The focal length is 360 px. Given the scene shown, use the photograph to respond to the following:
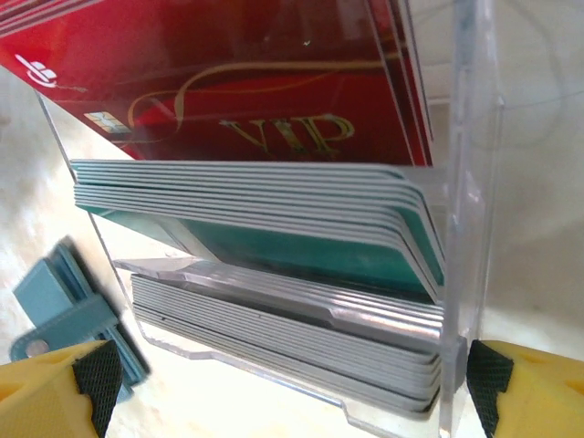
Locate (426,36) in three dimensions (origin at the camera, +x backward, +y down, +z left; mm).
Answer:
(-96, -50, -36)

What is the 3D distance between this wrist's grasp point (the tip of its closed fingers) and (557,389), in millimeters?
56

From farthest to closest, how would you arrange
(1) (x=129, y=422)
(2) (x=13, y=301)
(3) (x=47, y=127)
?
(2) (x=13, y=301)
(1) (x=129, y=422)
(3) (x=47, y=127)

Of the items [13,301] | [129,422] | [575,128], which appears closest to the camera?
[575,128]

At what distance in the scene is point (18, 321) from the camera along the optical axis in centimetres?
32.8

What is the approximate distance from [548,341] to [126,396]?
236 mm

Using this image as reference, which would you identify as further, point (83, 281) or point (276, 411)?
point (83, 281)

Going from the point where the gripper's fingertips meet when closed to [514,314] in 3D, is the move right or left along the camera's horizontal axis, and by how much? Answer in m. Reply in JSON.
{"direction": "right", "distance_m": 0.065}

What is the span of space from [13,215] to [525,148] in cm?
32.4

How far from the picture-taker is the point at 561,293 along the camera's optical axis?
9.7 cm

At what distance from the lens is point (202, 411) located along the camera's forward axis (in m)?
0.208

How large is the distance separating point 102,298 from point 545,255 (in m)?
0.228

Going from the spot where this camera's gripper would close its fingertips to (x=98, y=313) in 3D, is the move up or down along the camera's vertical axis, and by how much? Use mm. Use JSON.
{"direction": "down", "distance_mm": 20}

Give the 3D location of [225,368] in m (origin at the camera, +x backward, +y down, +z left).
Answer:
(-0.185, 0.075, 0.034)

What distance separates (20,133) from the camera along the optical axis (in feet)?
0.744

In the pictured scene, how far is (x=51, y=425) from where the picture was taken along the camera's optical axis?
0.226ft

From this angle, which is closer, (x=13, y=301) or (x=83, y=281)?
(x=83, y=281)

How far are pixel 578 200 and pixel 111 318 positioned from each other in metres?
0.236

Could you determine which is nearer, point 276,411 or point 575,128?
point 575,128

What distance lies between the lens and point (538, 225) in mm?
95

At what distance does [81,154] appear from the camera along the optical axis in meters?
0.197

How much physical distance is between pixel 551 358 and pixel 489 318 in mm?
32

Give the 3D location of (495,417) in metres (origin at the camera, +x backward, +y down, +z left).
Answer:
(-0.082, 0.045, -0.047)

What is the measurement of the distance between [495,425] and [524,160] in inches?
2.58

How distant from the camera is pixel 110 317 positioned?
0.222 meters

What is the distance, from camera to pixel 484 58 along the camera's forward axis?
0.290ft

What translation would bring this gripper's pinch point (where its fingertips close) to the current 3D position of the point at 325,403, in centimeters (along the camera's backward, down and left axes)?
(-6.2, 4.3, -1.4)
